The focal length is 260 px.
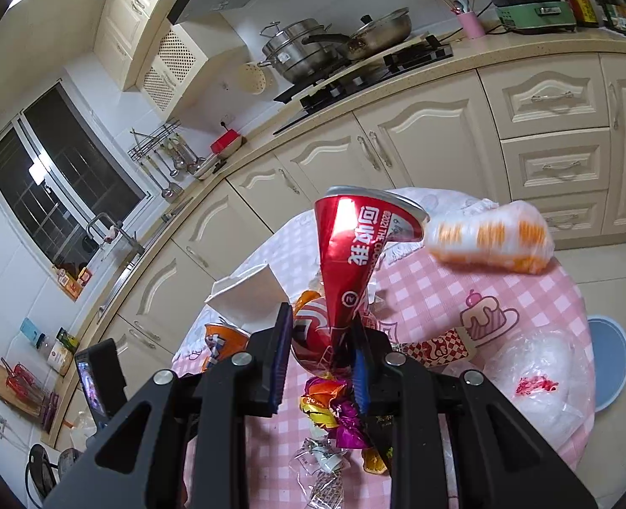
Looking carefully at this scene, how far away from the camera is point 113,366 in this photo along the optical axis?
0.140 m

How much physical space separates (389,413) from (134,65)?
201.8 centimetres

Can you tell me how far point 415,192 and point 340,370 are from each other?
0.958 ft

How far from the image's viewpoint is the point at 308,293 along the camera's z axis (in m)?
0.271

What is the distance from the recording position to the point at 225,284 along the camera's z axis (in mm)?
273

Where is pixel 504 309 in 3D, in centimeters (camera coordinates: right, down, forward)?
(15.2, 4.6, 16.4)

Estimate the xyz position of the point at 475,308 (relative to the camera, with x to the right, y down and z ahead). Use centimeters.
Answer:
(13.4, 4.7, 18.3)

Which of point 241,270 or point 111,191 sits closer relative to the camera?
point 241,270

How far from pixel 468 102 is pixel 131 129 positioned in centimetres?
192.7

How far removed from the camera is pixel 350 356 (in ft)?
0.329

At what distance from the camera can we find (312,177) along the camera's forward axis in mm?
1020

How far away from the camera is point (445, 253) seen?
0.213m

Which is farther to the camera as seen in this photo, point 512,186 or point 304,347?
point 512,186

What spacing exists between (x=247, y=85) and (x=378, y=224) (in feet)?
5.504

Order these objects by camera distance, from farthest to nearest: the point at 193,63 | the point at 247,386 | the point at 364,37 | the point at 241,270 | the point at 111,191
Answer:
the point at 111,191, the point at 193,63, the point at 364,37, the point at 241,270, the point at 247,386

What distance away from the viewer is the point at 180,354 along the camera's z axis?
41.1 centimetres

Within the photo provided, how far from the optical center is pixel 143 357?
2.978ft

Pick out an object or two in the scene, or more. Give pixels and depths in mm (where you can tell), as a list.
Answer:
- blue stool (613, 360)
- orange-and-white plastic packet (490, 237): 174 mm
- clear plastic bag (536, 377)
- crushed red cola can (351, 254): 90 mm
